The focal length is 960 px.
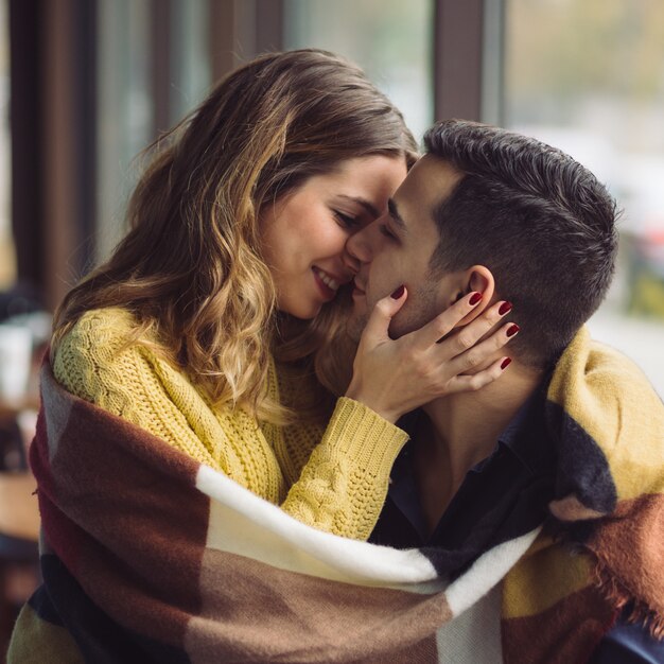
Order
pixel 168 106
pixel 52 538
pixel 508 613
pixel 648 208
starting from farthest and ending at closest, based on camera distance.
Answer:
pixel 168 106
pixel 648 208
pixel 52 538
pixel 508 613

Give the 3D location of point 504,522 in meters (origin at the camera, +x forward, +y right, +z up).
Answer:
(1.11, 0.20, -0.22)

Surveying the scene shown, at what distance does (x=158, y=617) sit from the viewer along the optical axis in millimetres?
1133

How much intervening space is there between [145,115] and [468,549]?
364 centimetres

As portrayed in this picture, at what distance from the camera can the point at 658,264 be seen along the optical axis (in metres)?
2.05

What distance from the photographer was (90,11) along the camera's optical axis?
15.9 ft

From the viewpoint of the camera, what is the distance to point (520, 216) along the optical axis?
1183 mm

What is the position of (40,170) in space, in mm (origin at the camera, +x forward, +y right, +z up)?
(5125, -1553, 863)

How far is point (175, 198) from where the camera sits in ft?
4.86

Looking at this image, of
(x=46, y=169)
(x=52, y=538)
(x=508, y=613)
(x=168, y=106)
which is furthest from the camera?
(x=46, y=169)

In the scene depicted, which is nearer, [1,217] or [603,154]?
[603,154]

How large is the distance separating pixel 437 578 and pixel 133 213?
818 mm

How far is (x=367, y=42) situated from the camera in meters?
2.85

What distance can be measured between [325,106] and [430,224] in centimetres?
28

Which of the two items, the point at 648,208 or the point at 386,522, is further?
the point at 648,208

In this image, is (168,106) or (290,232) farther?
(168,106)

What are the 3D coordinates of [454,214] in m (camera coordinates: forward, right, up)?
(1.24, 0.16, 0.15)

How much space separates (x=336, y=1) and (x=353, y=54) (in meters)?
0.24

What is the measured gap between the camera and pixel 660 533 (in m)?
1.03

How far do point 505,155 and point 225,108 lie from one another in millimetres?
483

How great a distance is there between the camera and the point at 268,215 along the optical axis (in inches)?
58.2

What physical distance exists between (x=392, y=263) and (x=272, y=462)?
0.33 meters

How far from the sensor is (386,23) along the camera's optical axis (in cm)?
273
